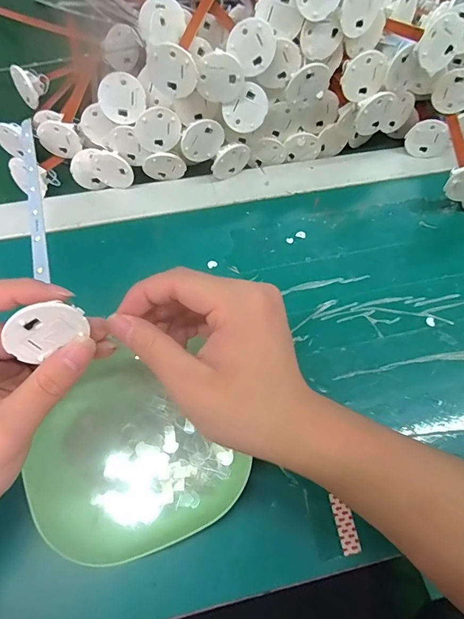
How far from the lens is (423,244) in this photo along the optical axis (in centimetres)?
37.9

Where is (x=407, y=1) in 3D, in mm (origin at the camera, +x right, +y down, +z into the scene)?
(151, -264, 357)

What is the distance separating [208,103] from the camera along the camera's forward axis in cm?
35.8

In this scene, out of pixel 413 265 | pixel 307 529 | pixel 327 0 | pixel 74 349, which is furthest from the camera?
pixel 413 265

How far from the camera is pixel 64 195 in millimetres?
381

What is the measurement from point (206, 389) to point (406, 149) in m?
0.35

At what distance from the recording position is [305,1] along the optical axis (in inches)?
11.99

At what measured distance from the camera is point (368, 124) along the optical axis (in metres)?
0.36

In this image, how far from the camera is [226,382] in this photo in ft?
0.66

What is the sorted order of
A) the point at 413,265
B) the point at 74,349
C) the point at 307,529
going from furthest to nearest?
1. the point at 413,265
2. the point at 307,529
3. the point at 74,349

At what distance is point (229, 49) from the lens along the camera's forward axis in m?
0.32

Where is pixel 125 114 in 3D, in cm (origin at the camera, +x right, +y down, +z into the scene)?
(-9.0, -16.5, 35.4)

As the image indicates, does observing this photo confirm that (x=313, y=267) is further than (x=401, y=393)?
Yes

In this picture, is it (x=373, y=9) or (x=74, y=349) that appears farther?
(x=373, y=9)

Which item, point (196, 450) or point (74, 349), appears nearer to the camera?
point (74, 349)

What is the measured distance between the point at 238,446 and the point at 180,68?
26.7cm

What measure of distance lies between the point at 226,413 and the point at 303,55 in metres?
0.29

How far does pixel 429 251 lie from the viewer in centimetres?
37.6

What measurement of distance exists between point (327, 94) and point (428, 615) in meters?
0.54

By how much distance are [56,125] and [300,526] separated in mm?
376

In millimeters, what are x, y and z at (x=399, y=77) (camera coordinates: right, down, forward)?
(140, -194, 349)

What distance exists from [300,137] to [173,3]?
5.95 inches

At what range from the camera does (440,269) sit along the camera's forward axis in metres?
0.37
